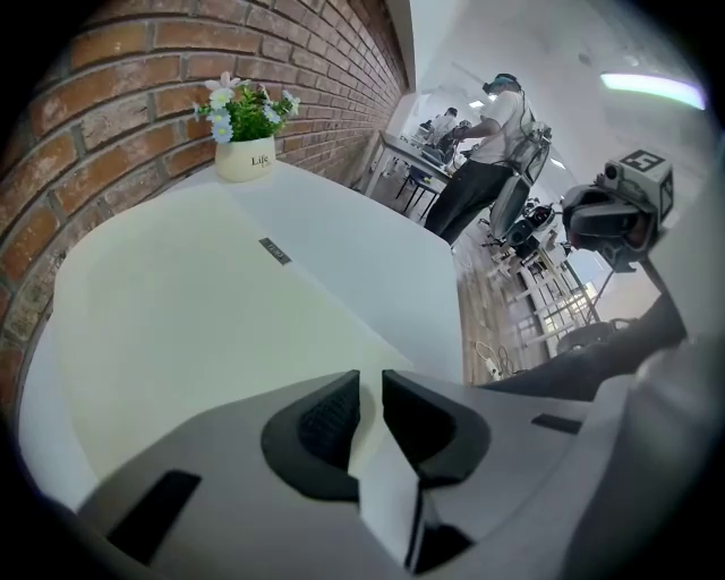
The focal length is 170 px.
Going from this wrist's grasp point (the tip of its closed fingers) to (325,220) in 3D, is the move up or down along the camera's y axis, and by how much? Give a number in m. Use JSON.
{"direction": "up", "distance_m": 0.174}

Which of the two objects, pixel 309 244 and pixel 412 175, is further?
pixel 412 175

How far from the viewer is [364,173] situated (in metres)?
2.147

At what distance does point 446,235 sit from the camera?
44.05 inches

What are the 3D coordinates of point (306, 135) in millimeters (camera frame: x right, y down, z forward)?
(-242, -633, 538)

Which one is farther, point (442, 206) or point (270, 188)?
point (442, 206)

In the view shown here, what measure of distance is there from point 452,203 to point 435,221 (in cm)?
17.2

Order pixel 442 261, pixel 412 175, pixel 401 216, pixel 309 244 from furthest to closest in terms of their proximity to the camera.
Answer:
pixel 412 175 → pixel 401 216 → pixel 442 261 → pixel 309 244

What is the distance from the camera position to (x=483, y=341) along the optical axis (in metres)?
1.383

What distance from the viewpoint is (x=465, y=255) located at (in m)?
2.135

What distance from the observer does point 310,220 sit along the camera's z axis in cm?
26.8

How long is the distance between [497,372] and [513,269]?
7.528ft

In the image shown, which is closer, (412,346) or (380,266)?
(412,346)

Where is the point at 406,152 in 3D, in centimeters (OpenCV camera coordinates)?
(30.4, -103.0, 106.1)

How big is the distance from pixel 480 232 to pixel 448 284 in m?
3.659

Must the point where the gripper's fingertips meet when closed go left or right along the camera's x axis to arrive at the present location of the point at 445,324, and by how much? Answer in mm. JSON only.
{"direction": "right", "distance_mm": 121}

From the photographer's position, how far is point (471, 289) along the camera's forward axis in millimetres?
1759

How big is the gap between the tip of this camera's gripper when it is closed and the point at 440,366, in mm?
149

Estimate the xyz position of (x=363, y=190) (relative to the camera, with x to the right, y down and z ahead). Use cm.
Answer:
(-3.1, -128.1, 203.4)

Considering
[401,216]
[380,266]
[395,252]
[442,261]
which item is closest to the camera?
[380,266]

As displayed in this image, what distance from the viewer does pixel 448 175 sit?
3.888ft

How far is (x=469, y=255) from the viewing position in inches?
86.68

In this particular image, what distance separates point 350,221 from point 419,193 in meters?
2.667

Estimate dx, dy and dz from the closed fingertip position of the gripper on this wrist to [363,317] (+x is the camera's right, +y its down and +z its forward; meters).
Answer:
(-0.011, -0.018, 0.101)

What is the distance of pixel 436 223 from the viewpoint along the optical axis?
1.074m

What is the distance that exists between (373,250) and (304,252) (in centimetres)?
11.4

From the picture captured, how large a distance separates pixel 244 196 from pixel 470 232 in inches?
132.93
